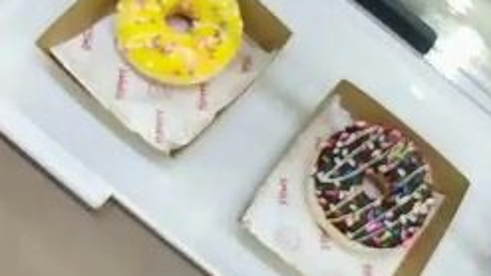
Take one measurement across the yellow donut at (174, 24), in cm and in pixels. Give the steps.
Physical span ≈ 9.1 cm
Edge pixels: (116, 24), (241, 24)
Apparent span = 241 - 116 = 125 px
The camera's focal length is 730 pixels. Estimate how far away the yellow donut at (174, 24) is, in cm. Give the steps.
Depth = focal length × physical span / apparent span = 730 × 9.1 / 125 = 53.1 cm
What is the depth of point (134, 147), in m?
0.503
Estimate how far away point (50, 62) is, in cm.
50.3
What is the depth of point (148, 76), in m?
0.508
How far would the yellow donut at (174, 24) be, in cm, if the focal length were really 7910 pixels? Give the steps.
Depth = focal length × physical span / apparent span = 7910 × 9.1 / 125 = 575.8 cm
